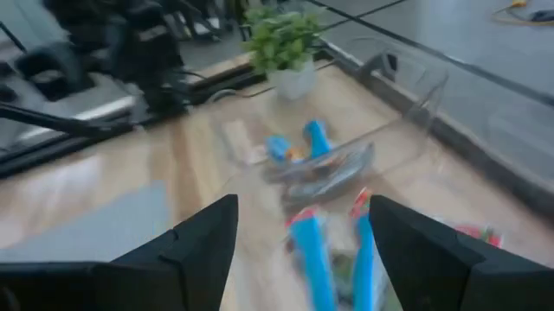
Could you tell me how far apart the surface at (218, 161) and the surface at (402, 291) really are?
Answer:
39.0 centimeters
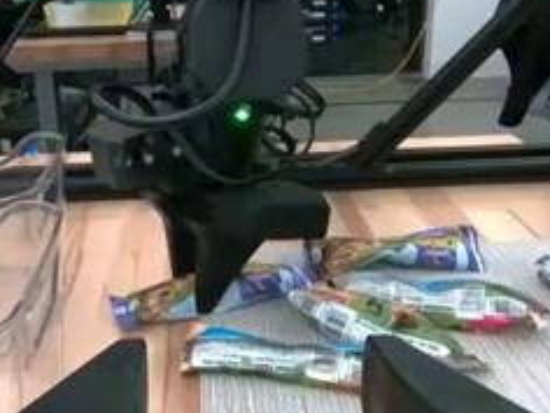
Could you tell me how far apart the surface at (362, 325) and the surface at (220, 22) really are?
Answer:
19.8 centimeters
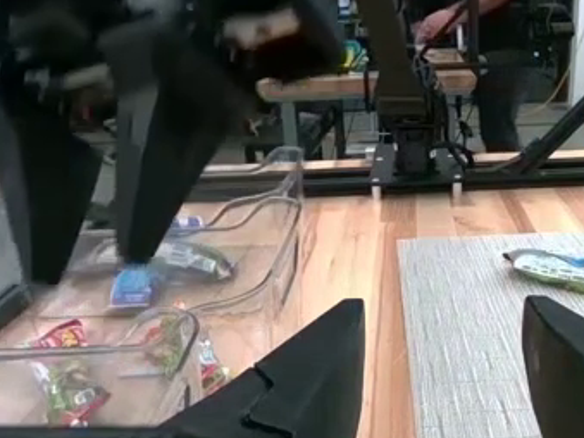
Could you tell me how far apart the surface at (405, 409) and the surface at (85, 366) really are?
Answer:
23.2 centimeters
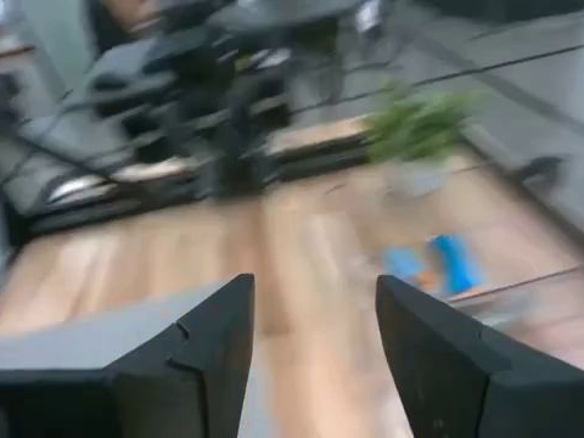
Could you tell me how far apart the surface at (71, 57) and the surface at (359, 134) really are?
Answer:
382.1 centimeters
